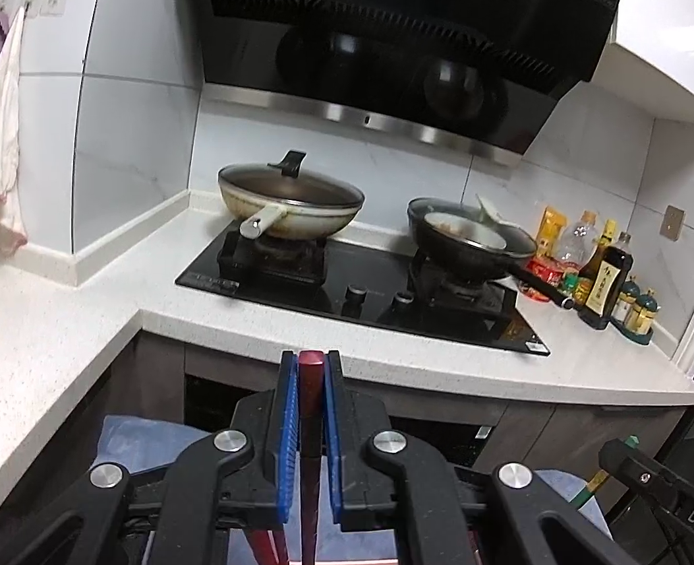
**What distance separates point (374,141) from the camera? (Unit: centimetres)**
About 107cm.

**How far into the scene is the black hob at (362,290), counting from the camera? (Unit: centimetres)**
About 77cm.

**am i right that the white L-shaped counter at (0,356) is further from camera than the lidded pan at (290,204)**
No.

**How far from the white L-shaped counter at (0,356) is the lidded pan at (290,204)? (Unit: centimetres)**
About 56cm.

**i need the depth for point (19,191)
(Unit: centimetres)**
About 52cm.

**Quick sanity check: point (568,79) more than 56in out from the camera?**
No.

